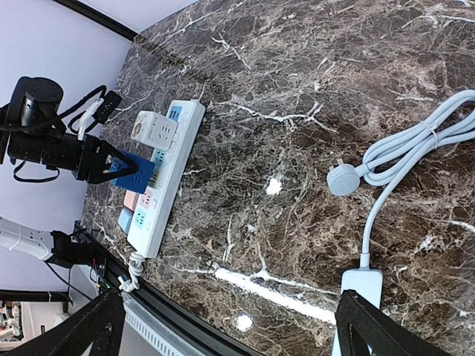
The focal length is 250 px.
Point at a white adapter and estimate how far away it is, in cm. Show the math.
Location: (154, 130)
Edges: (148, 146), (160, 114)
Size in the image = sqrt((160 - 148)^2 + (146 - 114)^2) = 34 px
Physical size: about 5.6 cm
Depth = focal length * physical size / size in the image = 250 * 5.6 / 34 = 41.2 cm
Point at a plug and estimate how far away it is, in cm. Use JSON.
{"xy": [342, 177], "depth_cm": 25.4}
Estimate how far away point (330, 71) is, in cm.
31.6
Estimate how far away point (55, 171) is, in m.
0.707
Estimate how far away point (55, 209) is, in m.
0.723
